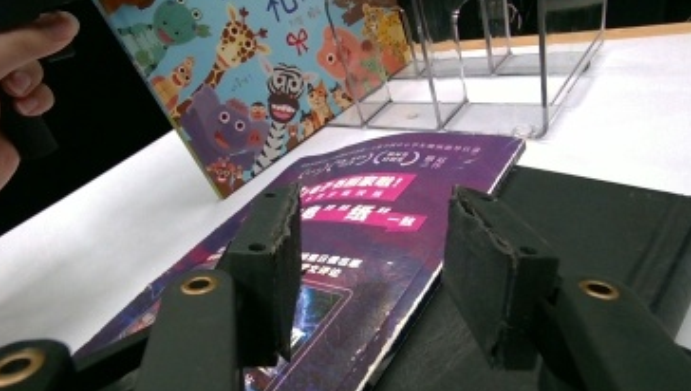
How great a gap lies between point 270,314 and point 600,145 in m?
0.26

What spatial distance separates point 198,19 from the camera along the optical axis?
31.7cm

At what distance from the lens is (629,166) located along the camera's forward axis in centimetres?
23.5

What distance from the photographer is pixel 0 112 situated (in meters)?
0.25

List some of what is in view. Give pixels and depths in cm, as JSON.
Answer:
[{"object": "rack", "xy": [488, 63], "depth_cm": 38.1}]

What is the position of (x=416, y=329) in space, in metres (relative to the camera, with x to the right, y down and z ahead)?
(0.026, 0.048, 0.148)

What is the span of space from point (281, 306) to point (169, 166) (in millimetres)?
428

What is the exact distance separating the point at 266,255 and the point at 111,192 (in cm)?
45.5

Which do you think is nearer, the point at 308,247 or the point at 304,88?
the point at 308,247

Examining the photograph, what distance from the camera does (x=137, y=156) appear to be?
20.67 inches

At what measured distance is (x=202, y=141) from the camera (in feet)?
1.11

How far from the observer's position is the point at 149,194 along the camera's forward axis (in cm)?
41.8

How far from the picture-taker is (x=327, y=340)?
14.7 cm

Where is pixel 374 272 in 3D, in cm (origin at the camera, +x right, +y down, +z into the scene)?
(1.2, 3.1, 16.7)

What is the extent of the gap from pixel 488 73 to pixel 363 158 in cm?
20.8

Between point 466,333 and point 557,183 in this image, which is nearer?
point 466,333

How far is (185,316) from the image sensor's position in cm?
6.3

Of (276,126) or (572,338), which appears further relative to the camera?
(276,126)
